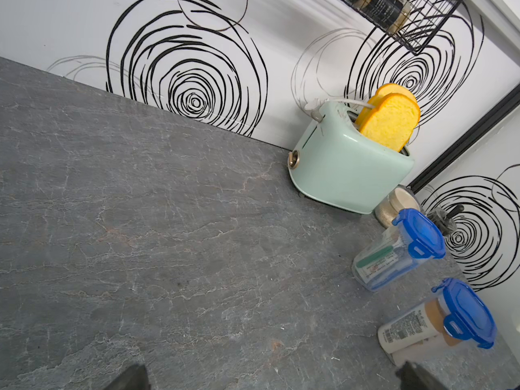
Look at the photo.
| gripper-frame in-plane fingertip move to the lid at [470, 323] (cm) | right 25.6, down 18.1 |
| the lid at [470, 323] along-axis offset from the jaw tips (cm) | 19.2 |
